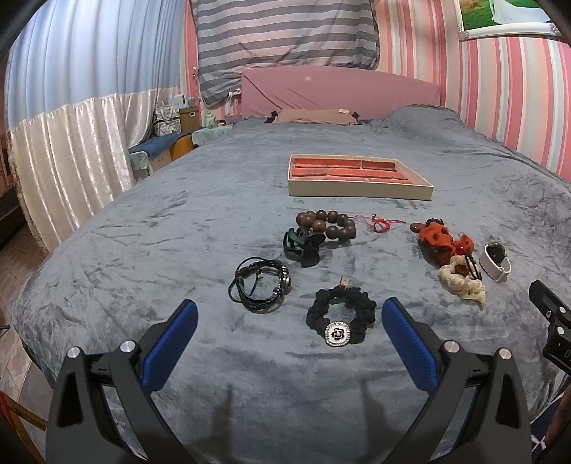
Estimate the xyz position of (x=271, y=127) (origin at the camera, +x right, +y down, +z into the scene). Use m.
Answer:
(-0.094, -0.698, 1.387)

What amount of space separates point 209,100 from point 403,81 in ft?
6.41

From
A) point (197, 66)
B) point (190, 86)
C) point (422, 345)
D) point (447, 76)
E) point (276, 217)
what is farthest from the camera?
point (190, 86)

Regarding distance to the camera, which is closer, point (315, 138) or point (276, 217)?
point (276, 217)

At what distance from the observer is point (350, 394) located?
0.14 metres

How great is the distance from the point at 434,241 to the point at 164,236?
41.8 centimetres

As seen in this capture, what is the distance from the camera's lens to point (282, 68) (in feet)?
5.56

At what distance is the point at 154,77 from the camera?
1.47 meters

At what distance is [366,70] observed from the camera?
160.9 cm

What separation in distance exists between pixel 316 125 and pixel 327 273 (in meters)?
1.44

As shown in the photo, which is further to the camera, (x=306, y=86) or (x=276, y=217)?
(x=306, y=86)

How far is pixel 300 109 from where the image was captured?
1.81m

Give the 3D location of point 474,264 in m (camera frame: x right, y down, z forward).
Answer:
(0.259, 0.044, 0.225)

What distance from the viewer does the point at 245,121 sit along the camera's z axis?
1.74 meters

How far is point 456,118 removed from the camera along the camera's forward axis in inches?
51.28

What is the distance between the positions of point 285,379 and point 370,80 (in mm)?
2277

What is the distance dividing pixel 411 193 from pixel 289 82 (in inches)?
73.55

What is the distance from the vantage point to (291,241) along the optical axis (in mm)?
302

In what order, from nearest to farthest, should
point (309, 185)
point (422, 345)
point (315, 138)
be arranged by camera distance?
1. point (422, 345)
2. point (309, 185)
3. point (315, 138)

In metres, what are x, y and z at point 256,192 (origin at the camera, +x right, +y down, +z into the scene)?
(-0.062, -0.086, 0.478)

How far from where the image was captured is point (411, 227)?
335 mm

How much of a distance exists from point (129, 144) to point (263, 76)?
1394 millimetres
